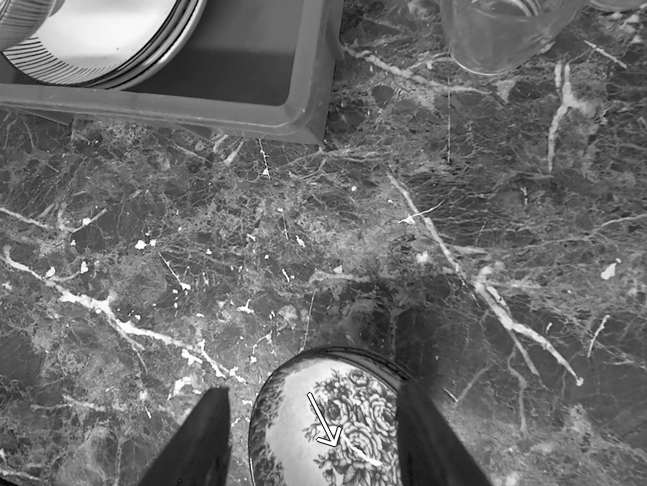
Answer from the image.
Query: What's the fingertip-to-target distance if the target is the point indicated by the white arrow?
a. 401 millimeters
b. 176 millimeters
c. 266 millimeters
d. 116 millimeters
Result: b
